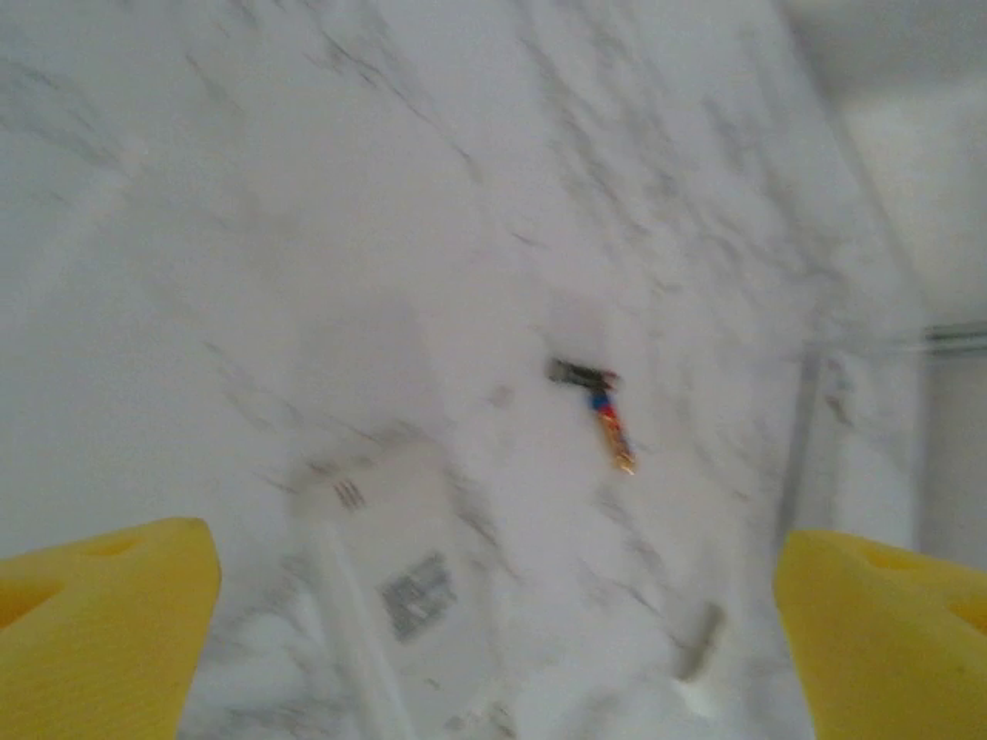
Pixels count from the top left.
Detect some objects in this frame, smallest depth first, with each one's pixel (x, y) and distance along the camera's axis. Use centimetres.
1. white plastic box: [403, 617], 19.4 cm
2. small black object: [559, 370], 27.0 cm
3. small colorful wrapped stick: [623, 460], 29.7 cm

